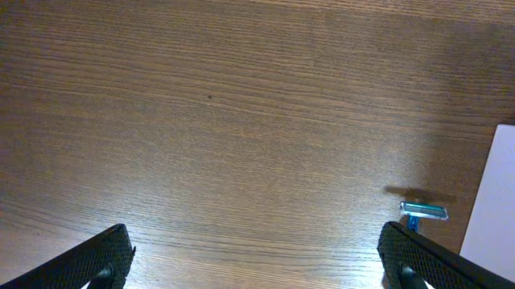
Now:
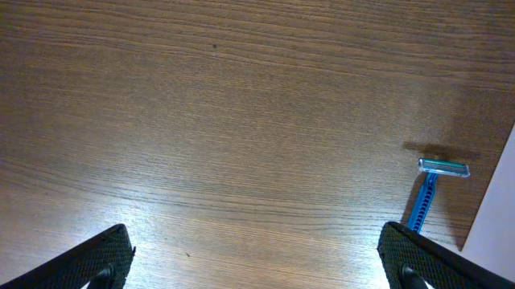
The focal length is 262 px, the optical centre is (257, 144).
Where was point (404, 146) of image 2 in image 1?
[386, 189]
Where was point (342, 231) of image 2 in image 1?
[331, 272]
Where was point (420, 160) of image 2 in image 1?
[401, 204]
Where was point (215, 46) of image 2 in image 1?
[210, 96]
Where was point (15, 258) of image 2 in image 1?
out of view
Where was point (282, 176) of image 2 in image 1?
[272, 217]
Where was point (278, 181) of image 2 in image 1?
[269, 223]
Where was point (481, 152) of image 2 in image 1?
[457, 196]
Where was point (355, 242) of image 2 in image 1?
[344, 283]
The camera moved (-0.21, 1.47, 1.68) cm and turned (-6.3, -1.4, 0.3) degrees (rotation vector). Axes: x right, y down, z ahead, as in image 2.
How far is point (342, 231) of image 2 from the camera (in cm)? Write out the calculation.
Match in image 1: (331, 272)
Lens distortion: small
Corrected for the turn = (331, 272) rotated by (6.3, 1.4, -0.3) degrees = (335, 238)
Disparity in x = 335 - 342 = -7 px, too small to triangulate
Depth ≈ 28.2 cm
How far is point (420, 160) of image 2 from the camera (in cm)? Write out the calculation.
Match in image 1: (401, 204)
Lens distortion: small
Corrected for the turn = (401, 204) rotated by (6.3, 1.4, -0.3) degrees = (407, 174)
Disparity in y = 174 - 160 = 14 px
Pixels from centre = 174 - 144 = 30 px
Depth = (focal length · move down - pixels from centre · move ahead) / disparity = (262 · 1.47 - 30 · 1.68) / 14 = (385.14 - 50.4) / 14 = 334.74 / 14 = 23.9 cm
